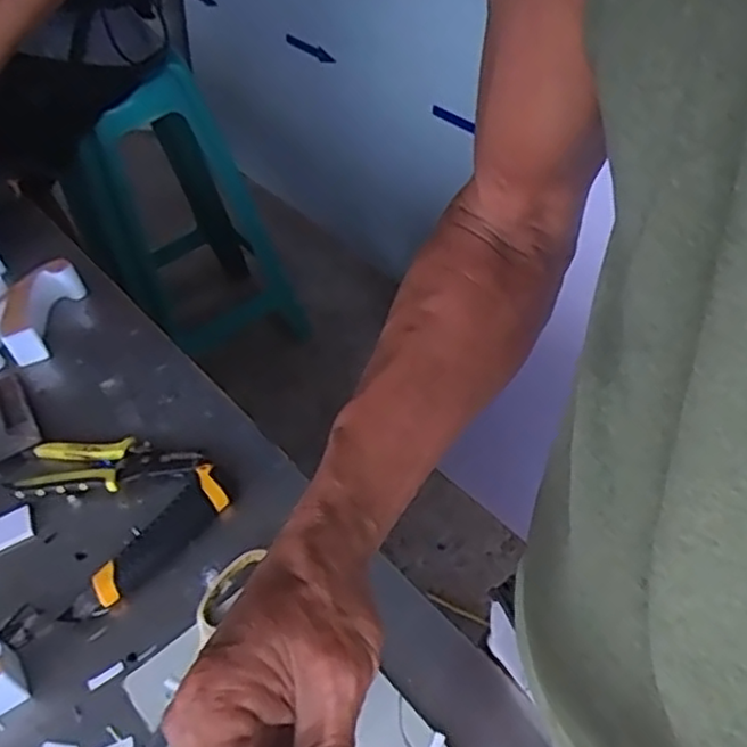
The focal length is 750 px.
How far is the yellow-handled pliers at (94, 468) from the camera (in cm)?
66.9
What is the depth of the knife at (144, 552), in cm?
60.7
